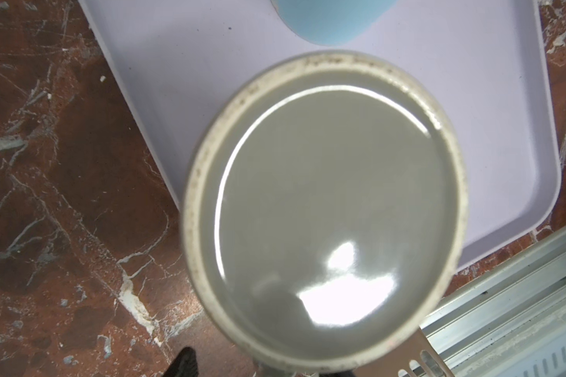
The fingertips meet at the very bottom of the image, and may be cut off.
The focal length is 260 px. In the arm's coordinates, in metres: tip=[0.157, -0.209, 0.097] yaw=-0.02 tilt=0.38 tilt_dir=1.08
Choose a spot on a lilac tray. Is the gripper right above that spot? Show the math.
Lilac tray: at (188, 37)
Where the gripper would land: (232, 273)
Offset right in the image: about -0.025 m
Offset up in the image: about 0.140 m
Image right, in the arm's axes = (cos(yaw), sin(yaw)) = (cos(-0.02), sin(-0.02)) = (1.000, -0.020)
Image up, in the arm's axes = (-sin(yaw), cos(yaw)) = (0.020, 1.000)
Move = offset right * image right + offset up * image up = -0.025 * (1.000, -0.020) + 0.140 * (0.020, 1.000) = (-0.022, 0.141) m
Goal = tip + move = (0.157, -0.209) + (-0.022, 0.141) = (0.135, -0.068) m
Distance to move = sqrt((-0.022)^2 + 0.141^2) = 0.143 m
Lined up (within 0.02 m)? 0.143 >= 0.02, so no
